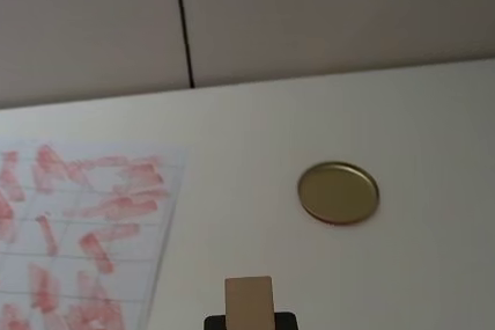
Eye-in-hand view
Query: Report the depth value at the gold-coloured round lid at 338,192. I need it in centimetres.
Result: about 36.5 centimetres
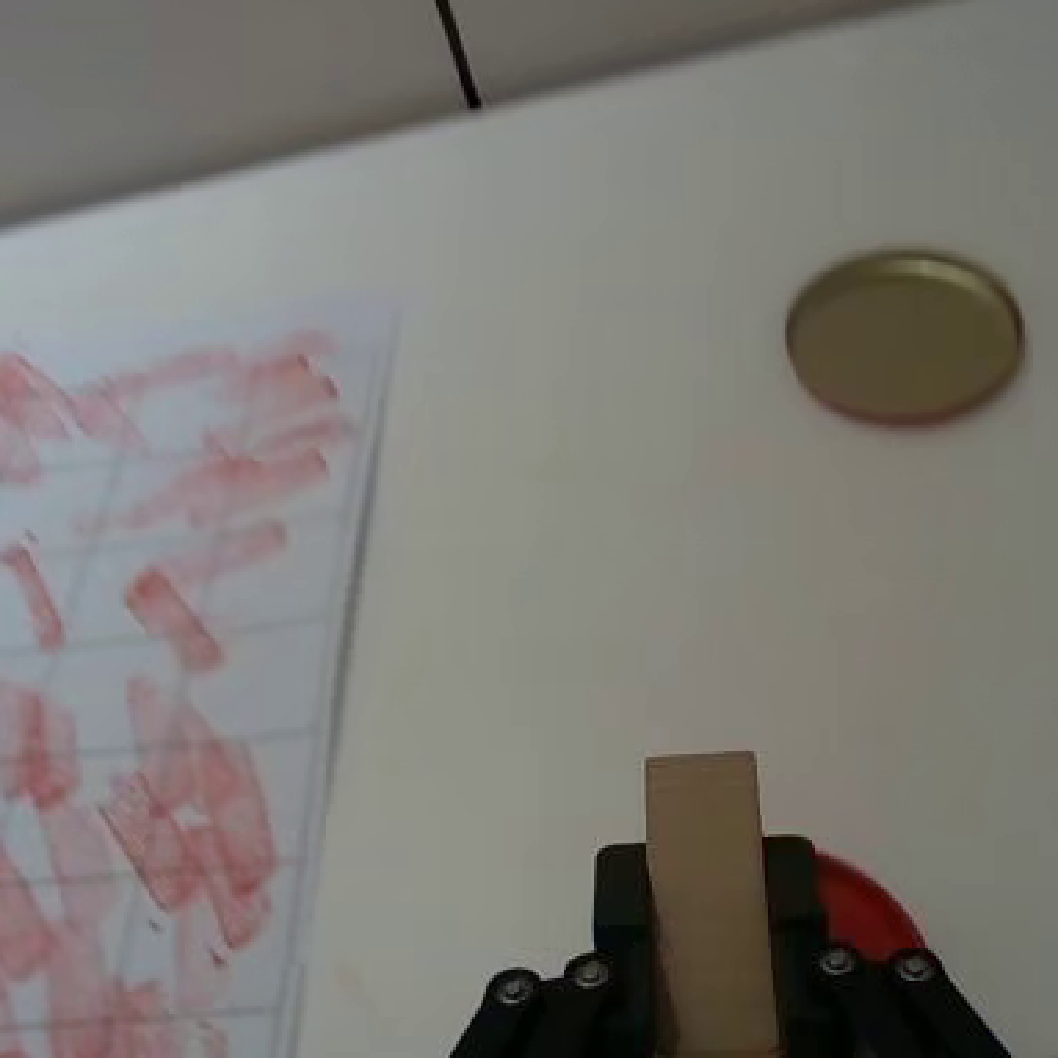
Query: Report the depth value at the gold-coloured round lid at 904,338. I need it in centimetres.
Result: about 30.3 centimetres
